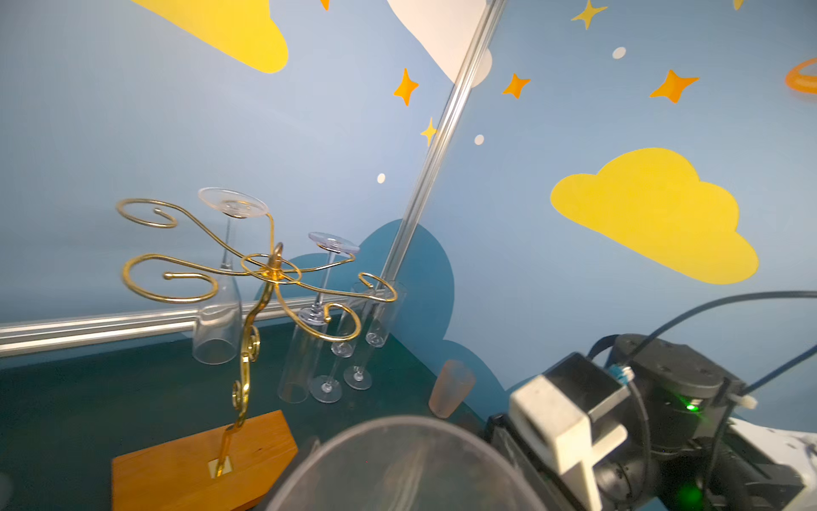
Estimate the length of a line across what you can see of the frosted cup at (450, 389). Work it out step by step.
Real size ≈ 7.0 cm
Opposite edges: (436, 382), (464, 397)
Size in the image = √((464 - 436)² + (397 - 382)²) = 32 px
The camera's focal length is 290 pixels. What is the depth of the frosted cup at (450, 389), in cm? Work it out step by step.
Distance = focal length · real size / size in the image = 290 · 7.0 / 32 = 63.4 cm
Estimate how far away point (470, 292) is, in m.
0.79
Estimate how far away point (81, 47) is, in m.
0.32
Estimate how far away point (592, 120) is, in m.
0.60
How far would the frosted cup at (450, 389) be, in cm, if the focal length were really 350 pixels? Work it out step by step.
Distance = focal length · real size / size in the image = 350 · 7.0 / 32 = 76.6 cm
